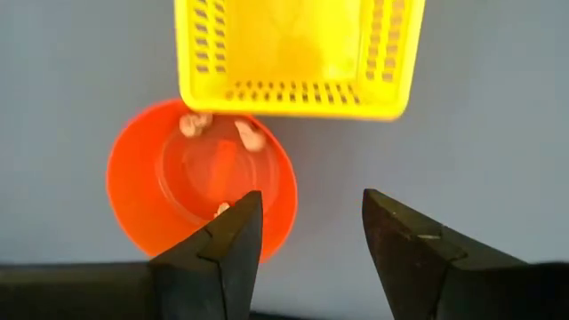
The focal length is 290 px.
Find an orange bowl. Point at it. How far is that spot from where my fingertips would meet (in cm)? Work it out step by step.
Where the fingertips would meet: pixel (311, 208), depth ≈ 10.9 cm
Orange bowl: pixel (200, 192), depth ≈ 22.1 cm
Ahead = object depth − fingertip depth = 22.1 − 10.9 = 11.2 cm
Right of the fingertips ≈ -7.4 cm
Down from the fingertips ≈ 0.7 cm
Total distance = √(ahead² + right² + down²) = √(11.2² + (-7.4)² + 0.7²) = 13.4 cm
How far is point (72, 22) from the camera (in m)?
0.193
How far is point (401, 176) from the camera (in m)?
0.210
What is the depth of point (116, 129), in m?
0.212
